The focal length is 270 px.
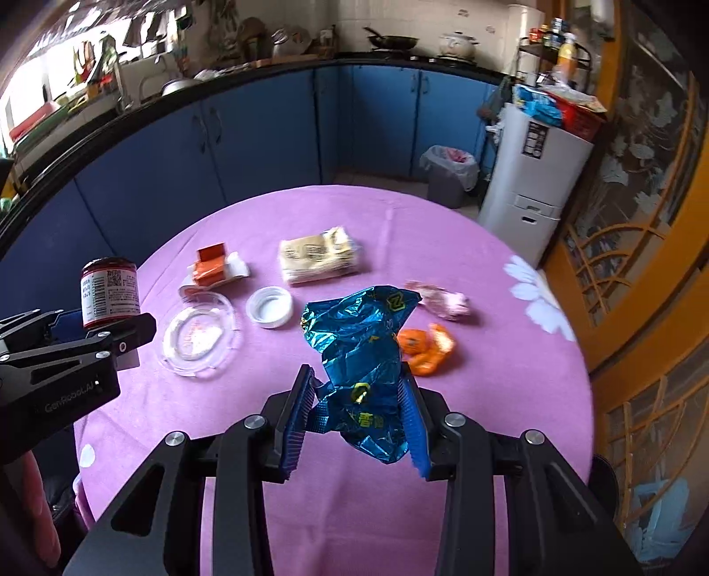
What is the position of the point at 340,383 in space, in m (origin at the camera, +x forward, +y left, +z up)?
(0.100, 0.005, -0.031)

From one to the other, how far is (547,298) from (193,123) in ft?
2.557

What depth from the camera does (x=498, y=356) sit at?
0.208 metres

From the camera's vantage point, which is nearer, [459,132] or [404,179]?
[459,132]

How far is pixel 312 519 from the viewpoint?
13.6 centimetres

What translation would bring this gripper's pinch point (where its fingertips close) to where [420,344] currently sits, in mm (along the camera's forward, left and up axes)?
(73, -50, 3)

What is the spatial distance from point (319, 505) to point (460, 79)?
1.650 meters

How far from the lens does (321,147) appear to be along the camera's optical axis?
49.33 inches

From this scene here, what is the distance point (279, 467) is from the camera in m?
0.062

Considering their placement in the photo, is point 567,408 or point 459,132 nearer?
point 567,408

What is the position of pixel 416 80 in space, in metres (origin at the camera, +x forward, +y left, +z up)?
(1.068, -0.333, 1.163)

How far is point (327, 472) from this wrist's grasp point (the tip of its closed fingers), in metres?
0.087

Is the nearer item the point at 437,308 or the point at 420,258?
the point at 437,308

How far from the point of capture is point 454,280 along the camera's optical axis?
261 mm

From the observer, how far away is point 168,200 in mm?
502

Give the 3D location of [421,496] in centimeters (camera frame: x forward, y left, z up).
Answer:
(14.5, -4.5, -13.1)

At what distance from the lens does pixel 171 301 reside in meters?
0.255

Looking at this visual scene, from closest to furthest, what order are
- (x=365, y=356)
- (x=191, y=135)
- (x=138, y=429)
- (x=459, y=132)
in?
(x=365, y=356) < (x=138, y=429) < (x=191, y=135) < (x=459, y=132)

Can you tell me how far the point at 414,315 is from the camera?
237 millimetres

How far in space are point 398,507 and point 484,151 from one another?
5.490 ft

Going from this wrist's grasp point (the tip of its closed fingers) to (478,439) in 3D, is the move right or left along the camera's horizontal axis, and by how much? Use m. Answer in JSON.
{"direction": "right", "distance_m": 0.034}

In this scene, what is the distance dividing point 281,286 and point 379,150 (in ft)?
4.972

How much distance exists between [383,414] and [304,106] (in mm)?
1257

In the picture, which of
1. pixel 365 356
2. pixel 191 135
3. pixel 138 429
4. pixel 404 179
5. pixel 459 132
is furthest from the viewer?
pixel 404 179

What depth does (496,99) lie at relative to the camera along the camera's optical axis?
0.960 meters

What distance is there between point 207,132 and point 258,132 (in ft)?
0.828

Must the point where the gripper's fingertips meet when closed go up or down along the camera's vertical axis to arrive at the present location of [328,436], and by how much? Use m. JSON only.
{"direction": "down", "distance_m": 0.059}
